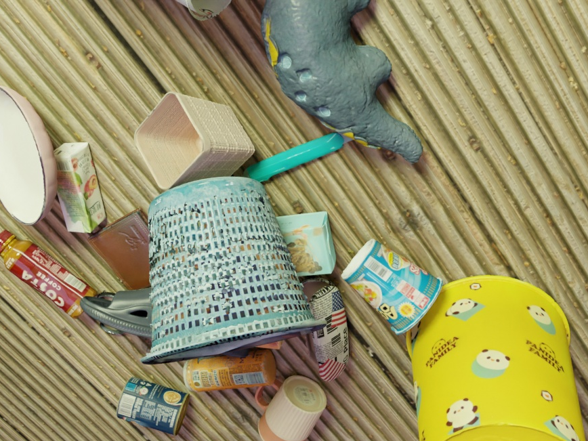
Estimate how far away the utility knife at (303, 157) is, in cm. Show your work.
Edges: (247, 177), (343, 135)
True span across the line of sight ≈ 13.9 cm
Apparent span = sqrt((343 - 247)^2 + (177 - 135)^2) = 105 px
Focal length ≈ 620 px
Distance from the camera = focal length * true span / apparent span = 620 * 13.9 / 105 = 82.1 cm
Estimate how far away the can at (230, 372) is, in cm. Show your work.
Edges: (183, 376), (276, 365)
True span across the line of sight ≈ 15.3 cm
Apparent span = sqrt((276 - 183)^2 + (376 - 365)^2) = 94 px
Distance from the camera = focal length * true span / apparent span = 620 * 15.3 / 94 = 100.9 cm
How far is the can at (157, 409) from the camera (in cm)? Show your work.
Edges: (120, 396), (184, 415)
True span across the line of sight ≈ 11.6 cm
Apparent span = sqrt((184 - 120)^2 + (415 - 396)^2) = 67 px
Distance from the camera = focal length * true span / apparent span = 620 * 11.6 / 67 = 107.3 cm
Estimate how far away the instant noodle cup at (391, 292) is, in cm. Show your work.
Edges: (354, 255), (426, 313)
True span across the line of sight ≈ 12.6 cm
Apparent span = sqrt((426 - 354)^2 + (313 - 255)^2) = 92 px
Distance from the camera = focal length * true span / apparent span = 620 * 12.6 / 92 = 84.9 cm
